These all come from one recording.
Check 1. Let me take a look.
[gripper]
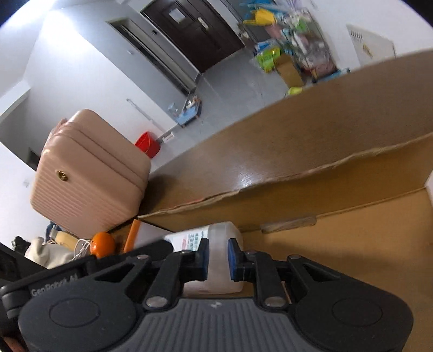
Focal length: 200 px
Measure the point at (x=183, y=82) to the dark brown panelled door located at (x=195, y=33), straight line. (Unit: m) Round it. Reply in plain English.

The straight-line distance between the point at (x=183, y=82) and the dark brown panelled door located at (x=195, y=33) is 1.3 m.

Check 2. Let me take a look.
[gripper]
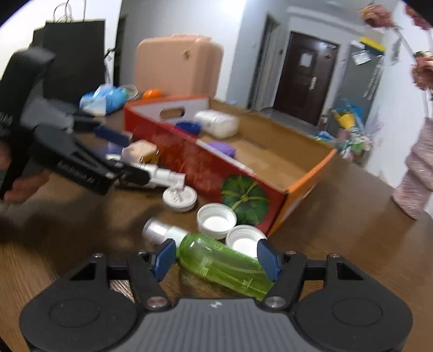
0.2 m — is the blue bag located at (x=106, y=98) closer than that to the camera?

No.

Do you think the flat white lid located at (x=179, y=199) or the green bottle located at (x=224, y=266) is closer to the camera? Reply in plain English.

When the flat white lid located at (x=179, y=199) and the green bottle located at (x=224, y=266) are compared by distance to the camera, the closer is the green bottle.

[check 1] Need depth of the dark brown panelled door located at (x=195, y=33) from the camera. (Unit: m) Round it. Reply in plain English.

The distance between the lens and the dark brown panelled door located at (x=195, y=33) is 3.1 m.

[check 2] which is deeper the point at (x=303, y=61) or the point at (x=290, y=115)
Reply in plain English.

Measured from the camera, the farther of the point at (x=303, y=61) and the point at (x=290, y=115) is the point at (x=290, y=115).

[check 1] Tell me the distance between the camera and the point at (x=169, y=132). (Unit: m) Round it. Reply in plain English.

Looking through the camera, the point at (x=169, y=132) is about 2.6 m away.

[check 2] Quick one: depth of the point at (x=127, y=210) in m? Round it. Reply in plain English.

The range from the camera to the point at (x=127, y=210) is 0.2 m.

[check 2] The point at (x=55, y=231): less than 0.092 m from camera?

No.

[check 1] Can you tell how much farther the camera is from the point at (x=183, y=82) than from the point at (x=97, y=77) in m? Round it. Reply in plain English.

The difference in camera distance, the point at (x=183, y=82) minus the point at (x=97, y=77), is 1.3 m.

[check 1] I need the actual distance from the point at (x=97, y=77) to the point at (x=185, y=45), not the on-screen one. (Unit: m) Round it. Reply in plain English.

The distance of the point at (x=97, y=77) from the point at (x=185, y=45) is about 2.3 m.

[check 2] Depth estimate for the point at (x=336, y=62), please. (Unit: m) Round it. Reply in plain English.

The scene depth at the point at (x=336, y=62) is 3.0 m.

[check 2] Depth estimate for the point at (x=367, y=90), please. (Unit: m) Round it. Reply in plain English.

Looking through the camera, the point at (x=367, y=90) is about 1.9 m away.

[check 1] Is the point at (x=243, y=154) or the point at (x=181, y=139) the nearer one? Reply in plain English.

Of the point at (x=243, y=154) and the point at (x=181, y=139), the lower depth value goes to the point at (x=243, y=154).

